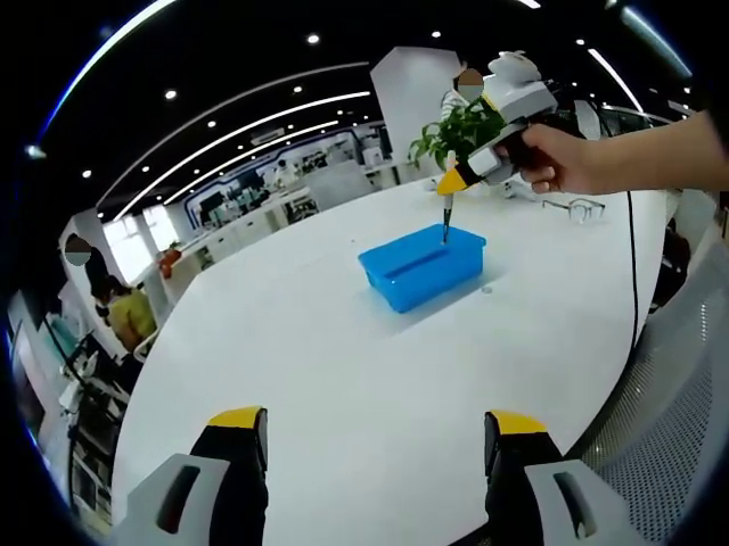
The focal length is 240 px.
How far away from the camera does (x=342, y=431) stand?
19.8 centimetres

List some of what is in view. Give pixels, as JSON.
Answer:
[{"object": "container", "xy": [420, 269]}]

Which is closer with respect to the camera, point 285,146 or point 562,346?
point 562,346

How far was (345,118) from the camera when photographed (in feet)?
12.99

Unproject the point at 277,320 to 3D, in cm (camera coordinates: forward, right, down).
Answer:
(39.0, -17.5, 4.4)

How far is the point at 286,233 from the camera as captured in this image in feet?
2.99

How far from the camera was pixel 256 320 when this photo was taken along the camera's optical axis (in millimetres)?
409

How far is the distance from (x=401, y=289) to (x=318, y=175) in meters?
1.59

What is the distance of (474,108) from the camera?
0.52 m

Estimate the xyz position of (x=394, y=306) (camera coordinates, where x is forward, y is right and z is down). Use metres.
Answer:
(0.315, 0.022, 0.016)

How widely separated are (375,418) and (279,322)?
25.0cm

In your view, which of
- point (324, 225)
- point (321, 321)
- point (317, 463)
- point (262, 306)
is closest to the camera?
point (317, 463)

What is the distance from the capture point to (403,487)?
142 millimetres

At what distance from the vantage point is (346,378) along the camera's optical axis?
0.25 metres

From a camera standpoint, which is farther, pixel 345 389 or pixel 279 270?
pixel 279 270

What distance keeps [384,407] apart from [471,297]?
186mm

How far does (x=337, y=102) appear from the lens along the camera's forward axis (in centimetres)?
367.3

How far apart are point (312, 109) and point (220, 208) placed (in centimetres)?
286.1
